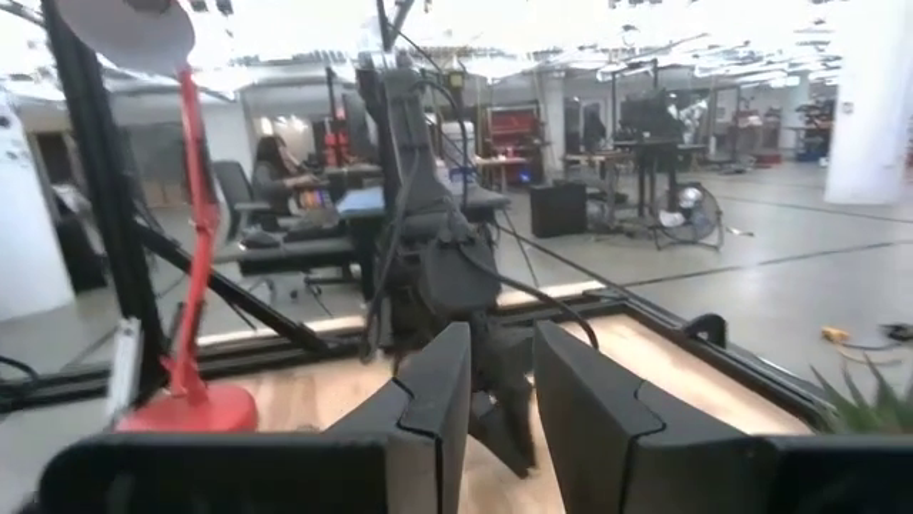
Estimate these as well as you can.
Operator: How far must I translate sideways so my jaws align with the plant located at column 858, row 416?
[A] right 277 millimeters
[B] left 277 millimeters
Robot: [A]
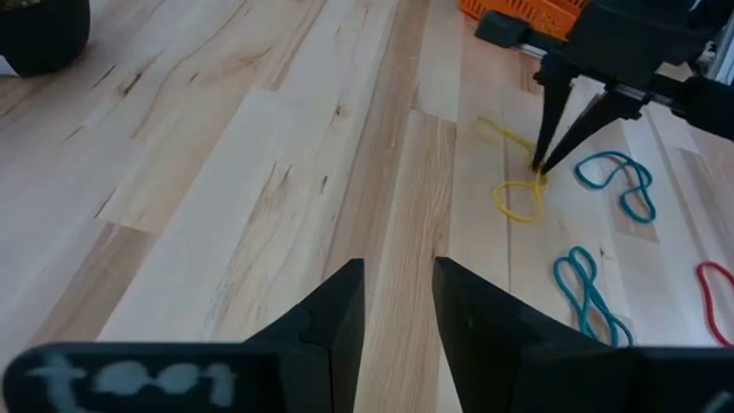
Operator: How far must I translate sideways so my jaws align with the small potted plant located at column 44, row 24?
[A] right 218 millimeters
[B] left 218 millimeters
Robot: [B]
